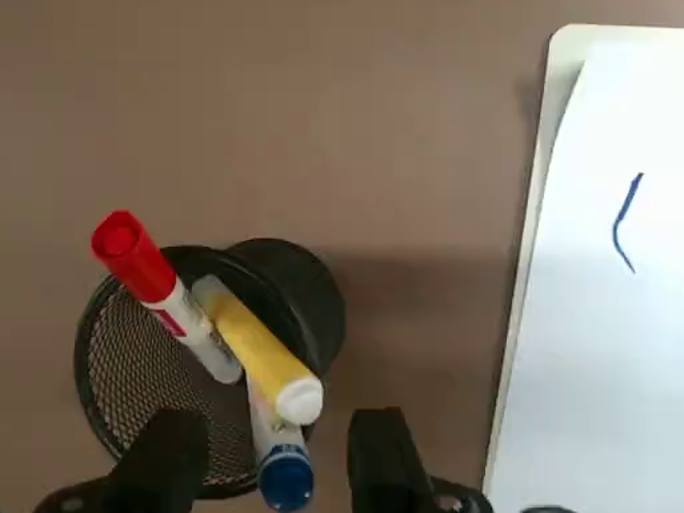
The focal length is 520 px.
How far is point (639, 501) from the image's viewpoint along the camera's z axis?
24.8 centimetres

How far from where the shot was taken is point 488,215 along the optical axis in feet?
0.81

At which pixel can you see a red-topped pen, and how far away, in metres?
(142, 275), 0.140 metres

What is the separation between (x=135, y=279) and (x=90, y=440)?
199 millimetres

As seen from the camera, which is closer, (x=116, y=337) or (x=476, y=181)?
(x=116, y=337)

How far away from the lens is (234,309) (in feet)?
0.58

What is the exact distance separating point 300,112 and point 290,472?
0.568ft

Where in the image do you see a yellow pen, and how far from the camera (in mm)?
[255,357], 154 mm

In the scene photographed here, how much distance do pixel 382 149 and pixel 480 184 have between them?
0.160 ft

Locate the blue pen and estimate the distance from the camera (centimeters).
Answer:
(283,471), 13.6 centimeters

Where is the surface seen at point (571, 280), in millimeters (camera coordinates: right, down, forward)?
(105, 11, 242)

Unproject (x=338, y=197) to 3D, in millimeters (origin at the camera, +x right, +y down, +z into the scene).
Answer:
(-2, -29, 254)

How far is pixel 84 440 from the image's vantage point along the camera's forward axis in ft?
0.94

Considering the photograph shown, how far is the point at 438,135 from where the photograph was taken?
0.804 feet

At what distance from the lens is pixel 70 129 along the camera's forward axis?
0.880ft

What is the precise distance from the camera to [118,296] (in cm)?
17.0

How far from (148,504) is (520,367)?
19.5cm

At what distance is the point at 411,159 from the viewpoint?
9.75 inches

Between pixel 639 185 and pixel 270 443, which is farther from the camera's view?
pixel 639 185

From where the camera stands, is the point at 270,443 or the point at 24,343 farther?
the point at 24,343
